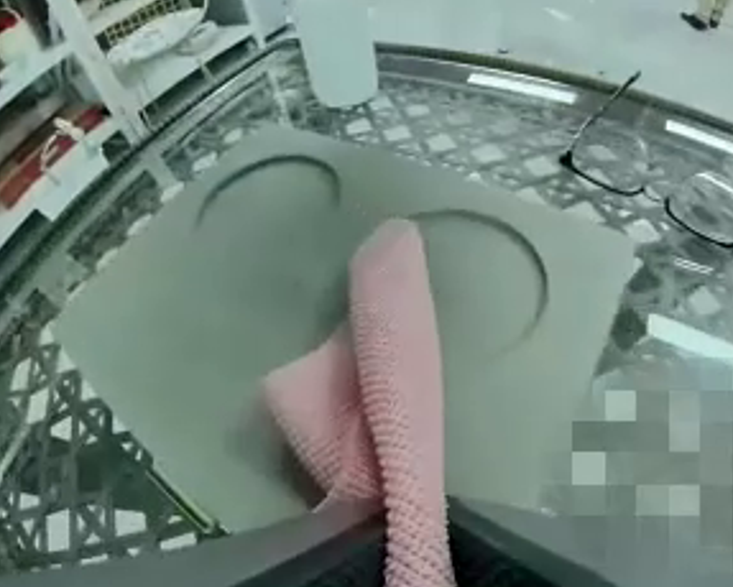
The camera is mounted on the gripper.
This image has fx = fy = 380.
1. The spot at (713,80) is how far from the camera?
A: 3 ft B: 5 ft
B
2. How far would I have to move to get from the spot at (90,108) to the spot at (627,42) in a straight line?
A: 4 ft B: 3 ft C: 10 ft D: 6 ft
C
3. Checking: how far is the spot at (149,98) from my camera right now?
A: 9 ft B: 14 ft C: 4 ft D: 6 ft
D
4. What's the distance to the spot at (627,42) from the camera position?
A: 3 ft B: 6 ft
B
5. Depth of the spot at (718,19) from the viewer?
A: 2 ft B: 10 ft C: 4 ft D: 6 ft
D
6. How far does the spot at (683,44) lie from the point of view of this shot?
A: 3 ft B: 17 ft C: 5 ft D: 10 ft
C
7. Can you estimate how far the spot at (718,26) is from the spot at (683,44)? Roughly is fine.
3 ft
